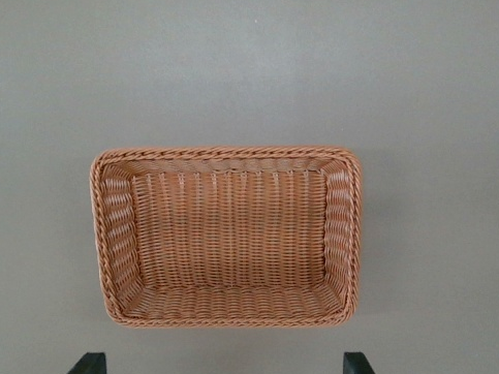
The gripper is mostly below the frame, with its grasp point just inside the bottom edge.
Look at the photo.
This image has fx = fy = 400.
The separation between the fingertips and the brown basket located at (x=217, y=236) measures 42 cm.
